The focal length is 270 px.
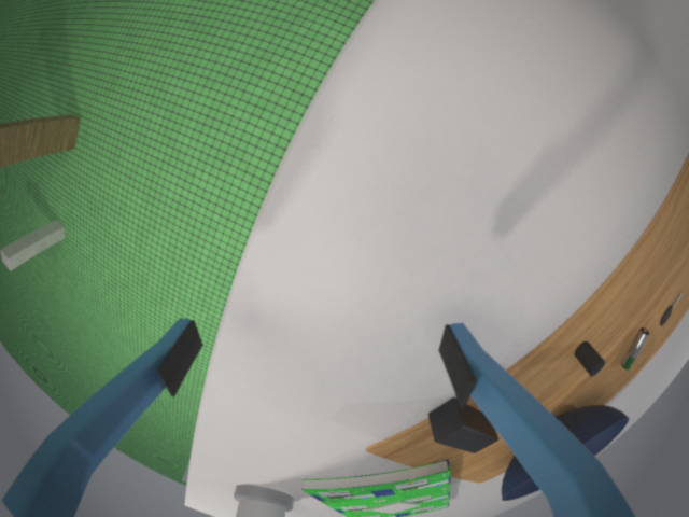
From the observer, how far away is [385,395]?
0.160m

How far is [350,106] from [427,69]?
0.036 metres

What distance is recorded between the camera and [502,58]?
0.261 feet

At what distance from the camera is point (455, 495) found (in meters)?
0.300

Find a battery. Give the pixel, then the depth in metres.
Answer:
[633, 348], 0.153 metres

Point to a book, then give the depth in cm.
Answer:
(385,490), 22.2 cm

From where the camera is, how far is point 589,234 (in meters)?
0.112

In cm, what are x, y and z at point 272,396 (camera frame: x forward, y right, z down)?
(16.3, -4.9, 9.4)

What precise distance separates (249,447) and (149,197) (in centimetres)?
93.7

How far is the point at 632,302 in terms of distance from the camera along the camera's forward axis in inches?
5.30

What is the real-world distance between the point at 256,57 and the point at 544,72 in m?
0.812

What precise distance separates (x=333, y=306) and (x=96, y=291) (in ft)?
5.016

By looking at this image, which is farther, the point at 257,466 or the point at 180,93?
the point at 180,93

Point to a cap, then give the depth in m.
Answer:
(589, 358), 0.135 m

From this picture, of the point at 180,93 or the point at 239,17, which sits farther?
the point at 180,93

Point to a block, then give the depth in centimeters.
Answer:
[462,427], 13.9 centimeters

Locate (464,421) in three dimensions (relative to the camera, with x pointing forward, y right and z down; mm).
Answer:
(144, 80, 108)

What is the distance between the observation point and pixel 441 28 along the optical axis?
77mm

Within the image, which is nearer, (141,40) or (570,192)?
(570,192)

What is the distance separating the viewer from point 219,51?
0.590 meters

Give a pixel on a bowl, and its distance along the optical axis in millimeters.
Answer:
[582, 430], 141 millimeters

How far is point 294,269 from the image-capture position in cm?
12.2
